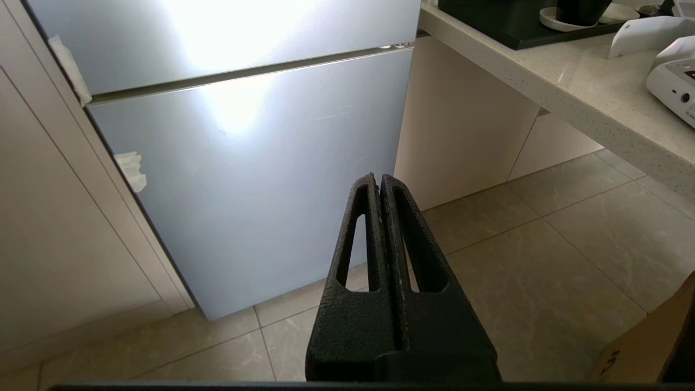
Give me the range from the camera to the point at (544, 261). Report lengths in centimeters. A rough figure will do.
around 128 cm

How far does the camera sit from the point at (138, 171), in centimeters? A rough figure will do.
around 66 cm

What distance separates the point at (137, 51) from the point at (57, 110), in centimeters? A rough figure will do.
around 22 cm

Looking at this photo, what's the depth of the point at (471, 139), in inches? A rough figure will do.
around 45 in

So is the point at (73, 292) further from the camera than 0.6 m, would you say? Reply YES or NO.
YES

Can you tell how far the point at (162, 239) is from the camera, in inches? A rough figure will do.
around 31 in

